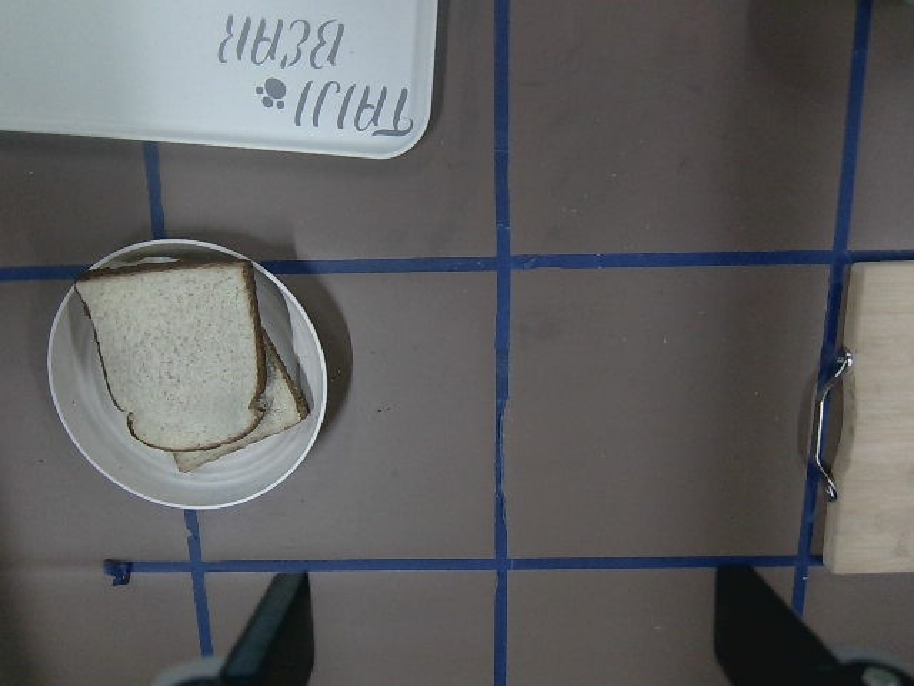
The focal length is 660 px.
need width of the bread at (x=176, y=325)
Answer in inches.
Answer: 4.2
Estimate depth: the bread at (x=176, y=325). Answer in inches.
Answer: 17.6
Please estimate how far the bread at (x=176, y=325) lies from the wooden cutting board at (x=871, y=515). Answer in inches.
Answer: 20.5
Please tell me the depth of the wooden cutting board at (x=871, y=515) as seen from the camera. Answer in inches.
Answer: 19.5
